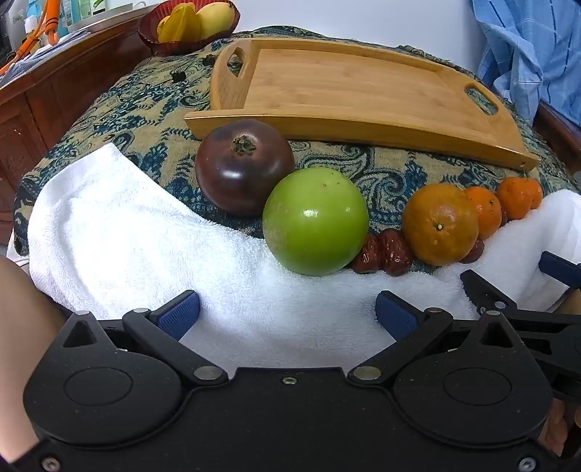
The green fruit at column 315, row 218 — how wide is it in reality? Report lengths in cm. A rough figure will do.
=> 6
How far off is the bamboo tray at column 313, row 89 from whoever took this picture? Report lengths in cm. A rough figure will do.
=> 27
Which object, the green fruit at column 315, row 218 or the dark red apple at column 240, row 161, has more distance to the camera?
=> dark red apple
